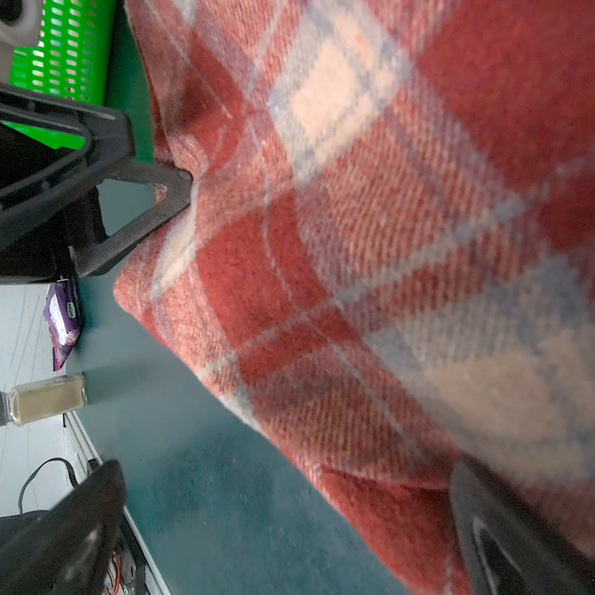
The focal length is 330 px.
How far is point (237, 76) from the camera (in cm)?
13.7
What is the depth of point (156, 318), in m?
0.173
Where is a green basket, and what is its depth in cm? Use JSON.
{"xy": [63, 69], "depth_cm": 30.0}
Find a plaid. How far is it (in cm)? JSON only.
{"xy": [447, 271], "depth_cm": 8.1}
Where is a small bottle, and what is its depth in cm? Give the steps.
Position in the image: (40, 399)
Edges: (32, 382), (42, 418)
Apparent size = √((42 − 32)² + (418 − 382)²) = 37 px
Actual size ≈ 4.8 cm
Distance from the camera = focal length × actual size ÷ apparent size = 330 × 4.8 ÷ 37 = 42.8 cm
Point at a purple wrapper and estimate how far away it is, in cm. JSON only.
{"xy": [60, 313], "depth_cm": 46.7}
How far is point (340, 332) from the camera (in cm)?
10.6
